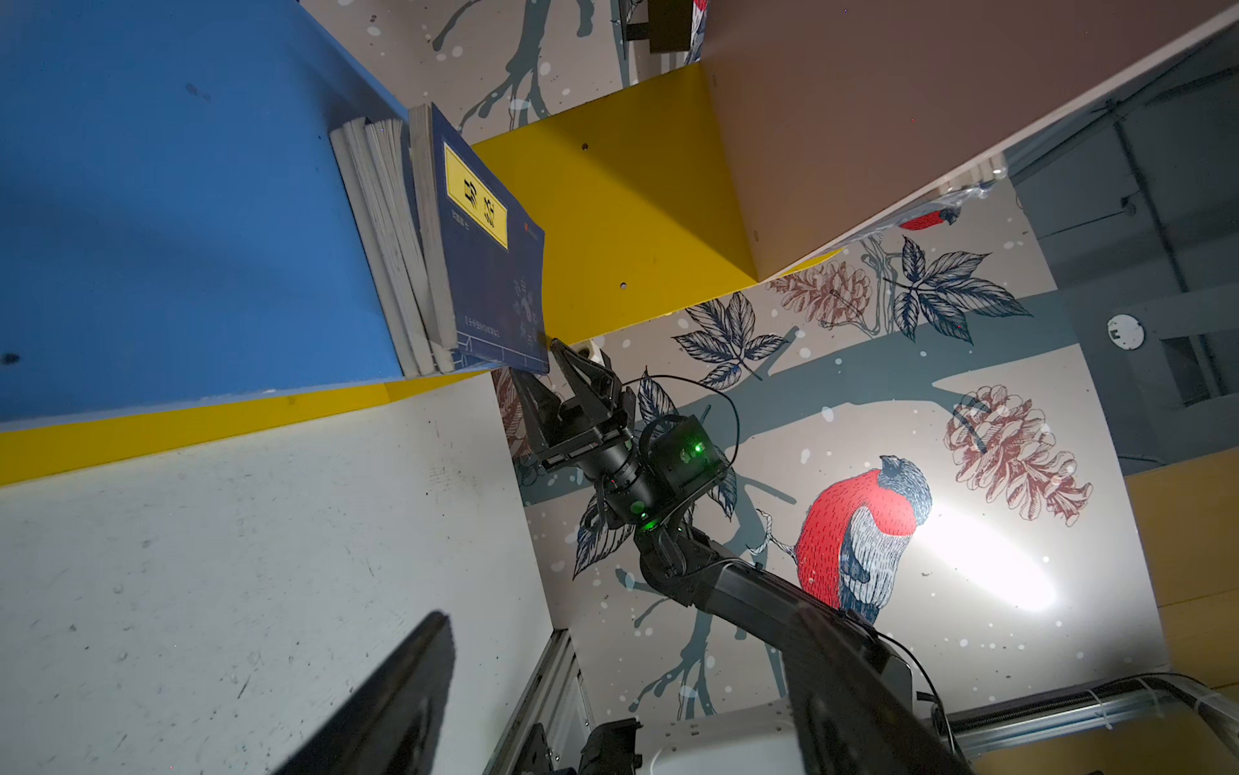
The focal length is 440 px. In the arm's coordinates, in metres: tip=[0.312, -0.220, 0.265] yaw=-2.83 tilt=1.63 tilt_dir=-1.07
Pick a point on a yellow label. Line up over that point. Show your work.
Yellow label: at (471, 195)
Going straight down, the gripper lands: left of the image
Offset right in the image ≈ -0.129 m, after correcting for the viewing angle (in raw pixels, the point is right of the landing spot)
Offset up in the image ≈ 0.219 m
Image right, in the arm's axes = (cos(yaw), sin(yaw)) = (cos(-2.83), sin(-2.83)) = (-0.952, -0.307)
Image up, in the arm's axes = (-sin(yaw), cos(yaw)) = (0.307, -0.952)
Move = offset right × image right + offset up × image up = -0.129 × (-0.952, -0.307) + 0.219 × (0.307, -0.952) = (0.190, -0.169) m
New position = tip + move = (0.312, -0.220) + (0.190, -0.169) = (0.502, -0.389) m
Length of the move = √(0.190² + (-0.169)²) = 0.254 m
Already lined up (within 0.02 m)? 0.254 ≥ 0.02, so no
